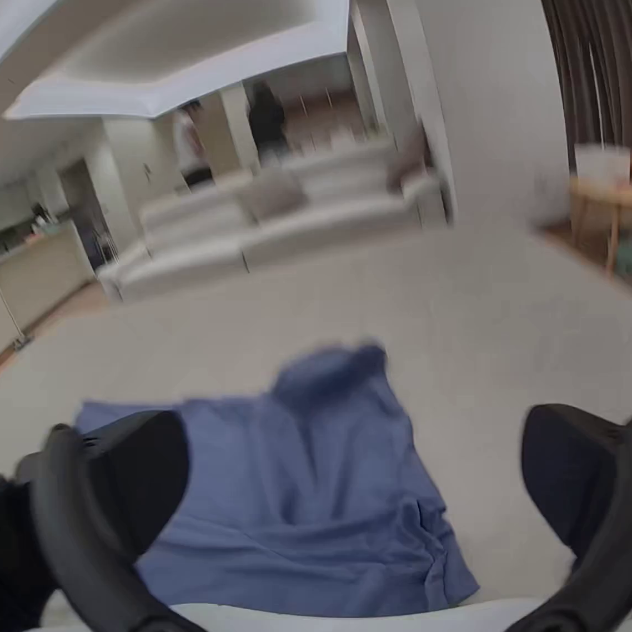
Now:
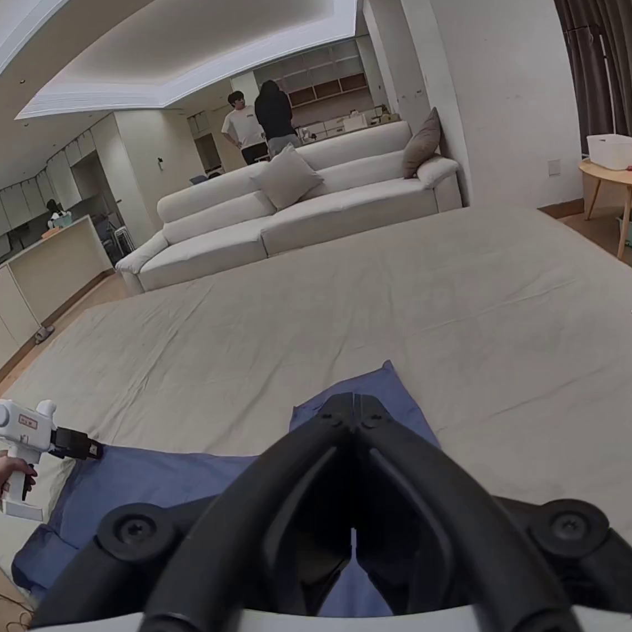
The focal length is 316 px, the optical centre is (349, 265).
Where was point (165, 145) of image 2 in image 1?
[153, 154]
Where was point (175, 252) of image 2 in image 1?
[155, 263]
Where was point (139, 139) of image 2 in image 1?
[127, 147]
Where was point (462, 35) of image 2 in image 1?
[450, 47]
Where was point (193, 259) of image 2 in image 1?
[173, 270]
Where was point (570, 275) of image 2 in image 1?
[558, 295]
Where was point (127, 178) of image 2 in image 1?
[114, 186]
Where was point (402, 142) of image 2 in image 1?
[387, 154]
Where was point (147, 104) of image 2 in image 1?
[136, 111]
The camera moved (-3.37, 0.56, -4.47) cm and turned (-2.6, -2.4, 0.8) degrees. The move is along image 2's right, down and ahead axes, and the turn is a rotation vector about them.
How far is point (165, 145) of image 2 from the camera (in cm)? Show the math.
Same point in image 1: (153, 154)
Lens distortion: too large to triangulate
Depth ~ 514.4 cm
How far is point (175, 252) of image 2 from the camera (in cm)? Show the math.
Same point in image 1: (155, 263)
Lens distortion: too large to triangulate
Depth ~ 228.1 cm
